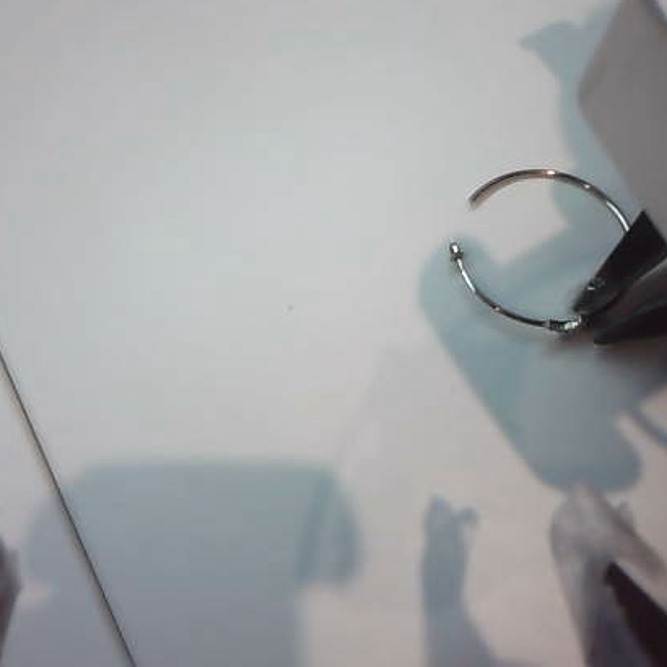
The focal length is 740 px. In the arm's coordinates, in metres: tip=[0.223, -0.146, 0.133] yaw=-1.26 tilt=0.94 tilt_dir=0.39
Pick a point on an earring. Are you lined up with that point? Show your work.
Earring: pixel (544, 246)
Where the gripper would land if lowered straight down: (362, 596)
Offset right in the picture ≈ 0.054 m
Offset up in the picture ≈ 0.099 m
Picture right, in the arm's axes = (cos(yaw), sin(yaw)) = (cos(-1.26), sin(-1.26)) = (0.306, -0.952)
Picture up, in the arm's axes = (-sin(yaw), cos(yaw)) = (0.952, 0.306)
Move = offset right × picture right + offset up × picture up = 0.054 × (0.306, -0.952) + 0.099 × (0.952, 0.306) = (0.111, -0.021) m
Target = tip + move = (0.223, -0.146) + (0.111, -0.021) = (0.334, -0.167) m
Distance to move = √(0.111² + (-0.021)²) = 0.113 m
Lined up (within 0.02 m)? 0.113 ≥ 0.02, so no
